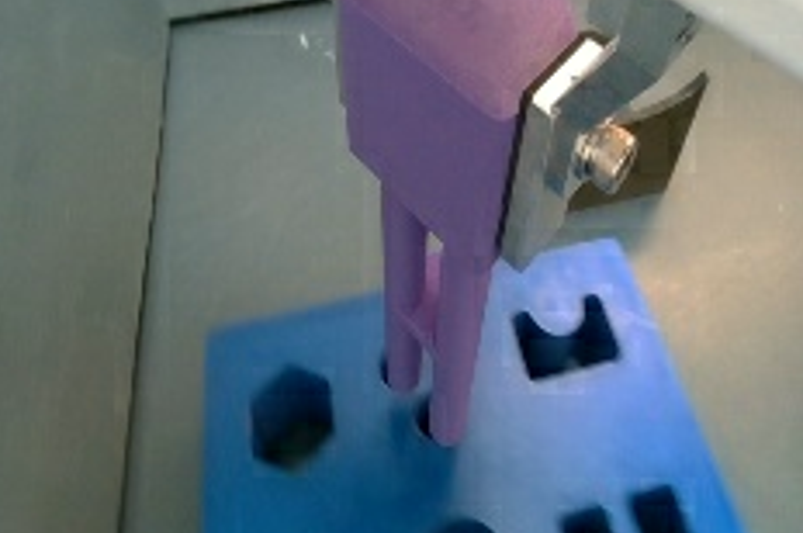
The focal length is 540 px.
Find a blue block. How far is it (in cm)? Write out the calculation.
Location: (600, 520)
Edges: (205, 470), (714, 470)
Span in the image = 714 − 205 = 509 px
Physical span ≈ 22.9 cm
Distance = focal length × physical span ÷ span in the image = 540 × 22.9 ÷ 509 = 24.3 cm
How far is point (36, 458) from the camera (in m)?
0.256
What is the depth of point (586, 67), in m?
0.108
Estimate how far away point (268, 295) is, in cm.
34.9
